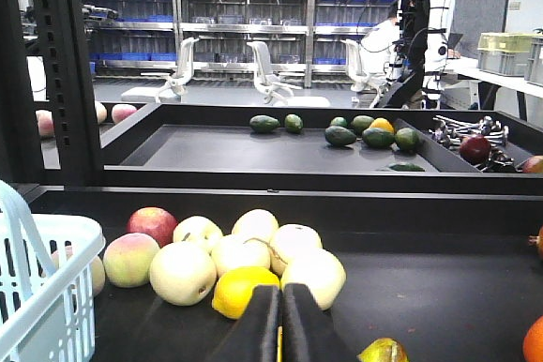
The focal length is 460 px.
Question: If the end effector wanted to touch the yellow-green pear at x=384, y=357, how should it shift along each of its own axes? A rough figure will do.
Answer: right by 10 centimetres; down by 20 centimetres; forward by 23 centimetres

